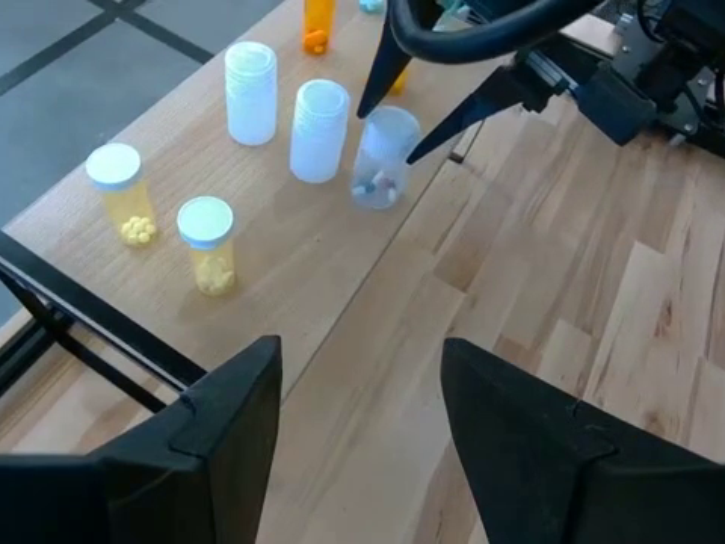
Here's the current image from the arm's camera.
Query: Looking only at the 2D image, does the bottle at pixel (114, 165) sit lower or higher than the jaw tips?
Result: The bottle at pixel (114, 165) is higher in the 2D image.
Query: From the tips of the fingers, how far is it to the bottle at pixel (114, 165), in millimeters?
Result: It measures 194 mm.
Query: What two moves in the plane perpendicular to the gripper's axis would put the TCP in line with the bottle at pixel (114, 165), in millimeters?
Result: The gripper should go 117 mm left and 24 mm up.
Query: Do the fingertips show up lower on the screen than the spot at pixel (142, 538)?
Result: No.
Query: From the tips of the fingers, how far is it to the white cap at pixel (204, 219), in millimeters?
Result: It measures 148 mm.
